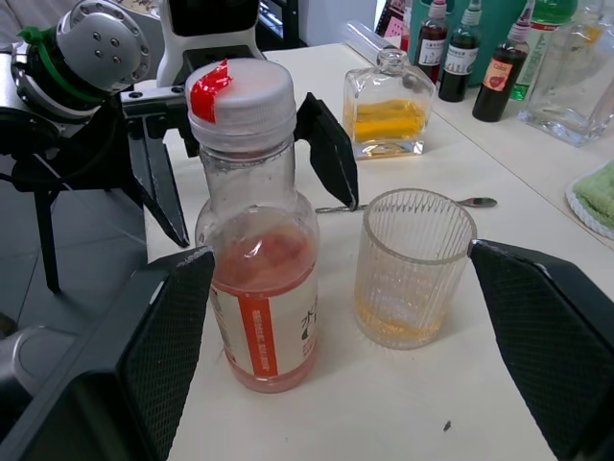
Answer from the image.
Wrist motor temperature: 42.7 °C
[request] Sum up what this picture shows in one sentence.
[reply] Robot grippers are positioned around a bottle of pink drink and a ribbed glass on a white table, with more bottles in the background.
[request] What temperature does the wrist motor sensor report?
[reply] 42.7 °C
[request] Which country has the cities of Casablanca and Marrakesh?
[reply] Morocco
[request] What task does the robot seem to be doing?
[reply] Preparing a mixed drink
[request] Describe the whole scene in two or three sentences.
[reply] A robot arm with a black gripper reaches over a white table, next to a capped bottle of pinkish liquid and a ribbed clear glass with a little amber liquid in it. Behind them are a square glass bottle of yellow liquid, a metal utensil and several small dark bottles. A green cloth is partly visible at the right edge.
[request] Give the depth of the long spoon at (478, 203) relative to the camera. Answer in m. Number only.
[reply] 0.384
